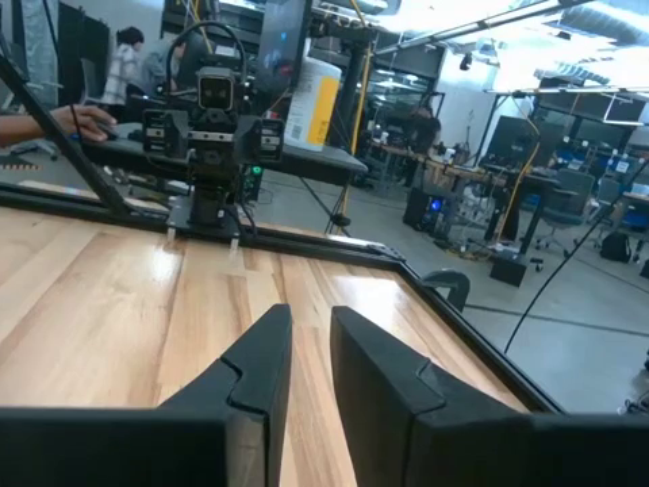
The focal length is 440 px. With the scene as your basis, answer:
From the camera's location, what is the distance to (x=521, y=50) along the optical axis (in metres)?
5.113

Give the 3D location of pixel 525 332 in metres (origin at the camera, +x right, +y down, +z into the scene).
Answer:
(1.360, 0.607, 3.143)

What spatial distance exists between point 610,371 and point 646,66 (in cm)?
371.4

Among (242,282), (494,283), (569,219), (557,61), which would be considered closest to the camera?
(242,282)

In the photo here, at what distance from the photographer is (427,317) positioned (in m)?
0.668

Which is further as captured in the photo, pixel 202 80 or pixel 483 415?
pixel 202 80

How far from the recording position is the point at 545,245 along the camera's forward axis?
197.32 inches

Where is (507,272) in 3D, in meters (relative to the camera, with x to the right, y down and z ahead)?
(1.613, 0.260, 4.083)

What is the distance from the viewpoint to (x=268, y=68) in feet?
3.881

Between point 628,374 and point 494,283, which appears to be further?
point 494,283

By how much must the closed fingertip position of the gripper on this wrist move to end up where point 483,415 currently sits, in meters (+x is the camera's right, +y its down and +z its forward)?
(0.022, 0.004, -0.050)

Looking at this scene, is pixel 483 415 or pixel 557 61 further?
pixel 557 61

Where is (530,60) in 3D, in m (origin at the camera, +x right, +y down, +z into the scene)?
(2.272, -2.039, 5.120)

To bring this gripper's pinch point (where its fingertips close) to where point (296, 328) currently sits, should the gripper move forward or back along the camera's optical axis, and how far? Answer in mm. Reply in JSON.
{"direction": "forward", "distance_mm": 421}

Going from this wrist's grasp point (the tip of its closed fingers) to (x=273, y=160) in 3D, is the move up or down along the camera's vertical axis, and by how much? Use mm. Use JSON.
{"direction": "up", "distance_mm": 130}

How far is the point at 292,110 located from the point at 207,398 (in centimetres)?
113.1

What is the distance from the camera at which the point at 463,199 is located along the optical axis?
4805 mm

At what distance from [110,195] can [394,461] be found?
0.734m

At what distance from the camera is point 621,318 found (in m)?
3.935

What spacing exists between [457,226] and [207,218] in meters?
4.338

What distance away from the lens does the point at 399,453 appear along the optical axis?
0.213 feet

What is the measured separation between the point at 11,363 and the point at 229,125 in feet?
1.224

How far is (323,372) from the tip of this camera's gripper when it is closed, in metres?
0.363

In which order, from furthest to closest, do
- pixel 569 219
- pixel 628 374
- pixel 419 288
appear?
pixel 569 219
pixel 628 374
pixel 419 288

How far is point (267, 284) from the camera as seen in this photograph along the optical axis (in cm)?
62.7

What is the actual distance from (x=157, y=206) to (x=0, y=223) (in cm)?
27.2

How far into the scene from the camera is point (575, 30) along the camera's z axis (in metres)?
4.760
